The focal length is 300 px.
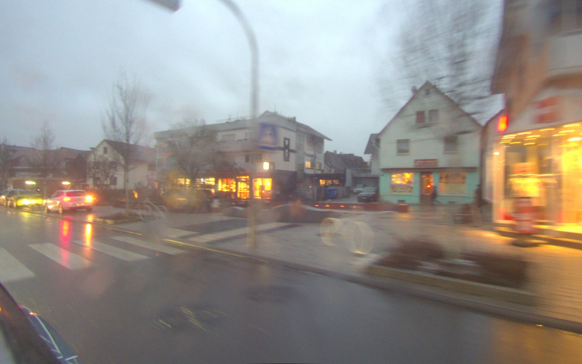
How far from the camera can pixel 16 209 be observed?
2409cm

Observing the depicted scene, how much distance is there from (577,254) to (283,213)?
27.8 feet

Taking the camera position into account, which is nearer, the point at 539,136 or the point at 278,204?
the point at 539,136

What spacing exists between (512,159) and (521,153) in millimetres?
279

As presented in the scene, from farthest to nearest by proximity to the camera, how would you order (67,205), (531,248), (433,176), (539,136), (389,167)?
1. (389,167)
2. (433,176)
3. (67,205)
4. (539,136)
5. (531,248)

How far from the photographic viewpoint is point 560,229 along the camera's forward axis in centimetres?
732

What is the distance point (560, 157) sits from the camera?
735 centimetres

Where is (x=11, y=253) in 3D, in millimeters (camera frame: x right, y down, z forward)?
(-6607, 1703, 7279)

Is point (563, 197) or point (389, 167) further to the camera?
point (389, 167)

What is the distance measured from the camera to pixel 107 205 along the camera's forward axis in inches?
1025

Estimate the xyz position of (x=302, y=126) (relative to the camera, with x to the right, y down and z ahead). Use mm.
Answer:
(427, -1399, 8034)

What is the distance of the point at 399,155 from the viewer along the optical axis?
2868cm

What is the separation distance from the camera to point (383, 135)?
29.3 metres

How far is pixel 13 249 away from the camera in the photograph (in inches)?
308

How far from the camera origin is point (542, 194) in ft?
27.6

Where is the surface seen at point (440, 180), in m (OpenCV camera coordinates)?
(13.68, -0.07, 26.92)

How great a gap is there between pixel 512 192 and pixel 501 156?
3.63ft

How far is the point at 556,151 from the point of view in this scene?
7.40 metres

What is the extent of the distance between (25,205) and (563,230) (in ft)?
105

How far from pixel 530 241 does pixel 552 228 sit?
69.1 inches

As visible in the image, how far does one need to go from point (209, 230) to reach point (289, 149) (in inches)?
185

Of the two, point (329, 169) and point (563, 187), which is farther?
point (329, 169)

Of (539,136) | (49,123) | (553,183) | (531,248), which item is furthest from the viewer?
(49,123)
